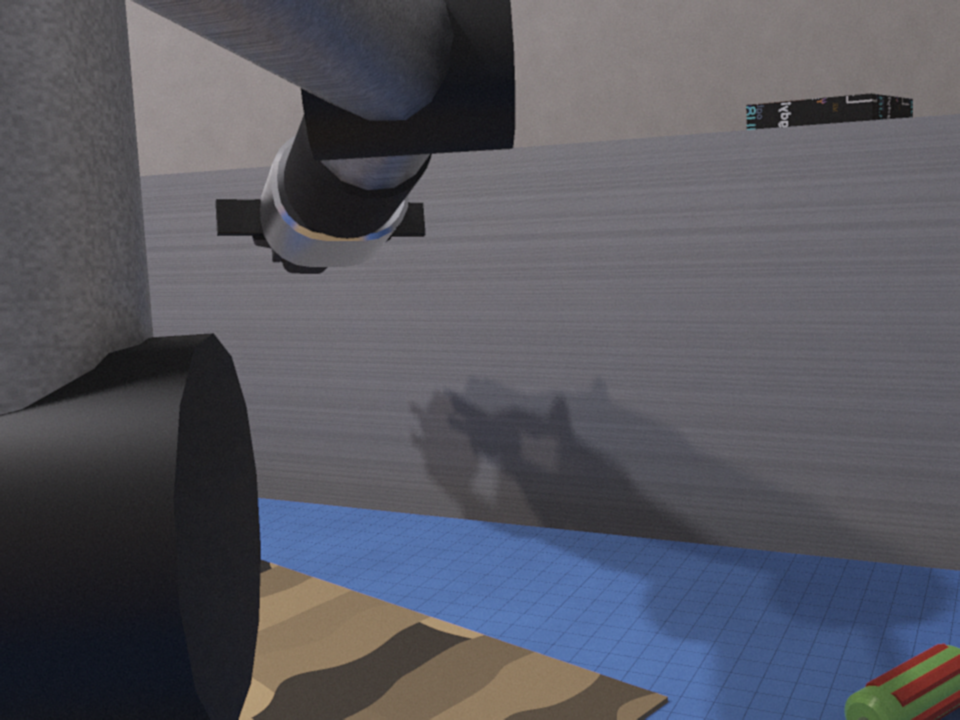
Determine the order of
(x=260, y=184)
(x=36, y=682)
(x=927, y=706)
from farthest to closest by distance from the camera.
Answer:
(x=260, y=184)
(x=927, y=706)
(x=36, y=682)

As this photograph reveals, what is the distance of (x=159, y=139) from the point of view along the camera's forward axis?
8.238 feet

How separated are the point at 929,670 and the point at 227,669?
1.066 ft

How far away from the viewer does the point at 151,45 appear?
8.123ft

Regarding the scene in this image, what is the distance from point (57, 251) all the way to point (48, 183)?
0.035 ft

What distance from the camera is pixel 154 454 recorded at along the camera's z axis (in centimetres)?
15.8

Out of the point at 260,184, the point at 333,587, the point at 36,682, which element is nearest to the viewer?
the point at 36,682

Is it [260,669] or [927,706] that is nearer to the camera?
[927,706]

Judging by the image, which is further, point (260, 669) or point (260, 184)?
point (260, 184)

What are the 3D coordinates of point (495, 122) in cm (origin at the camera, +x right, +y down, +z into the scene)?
(0.6, -8.6, 38.2)

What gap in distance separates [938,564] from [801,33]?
267.1 cm

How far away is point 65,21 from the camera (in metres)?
0.168

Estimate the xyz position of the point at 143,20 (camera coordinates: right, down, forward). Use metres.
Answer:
(-0.786, -0.793, 2.463)

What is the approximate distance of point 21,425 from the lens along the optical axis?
160 millimetres

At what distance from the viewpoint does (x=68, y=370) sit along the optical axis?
0.550 feet

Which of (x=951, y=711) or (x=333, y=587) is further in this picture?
(x=333, y=587)

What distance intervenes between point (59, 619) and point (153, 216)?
742mm

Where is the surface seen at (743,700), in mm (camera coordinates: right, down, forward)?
(111, 143, 443)

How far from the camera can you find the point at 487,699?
45.2 centimetres

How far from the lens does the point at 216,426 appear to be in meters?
0.187

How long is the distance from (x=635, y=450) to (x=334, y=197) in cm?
31.2

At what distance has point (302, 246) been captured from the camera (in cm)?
54.0

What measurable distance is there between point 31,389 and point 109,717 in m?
0.053
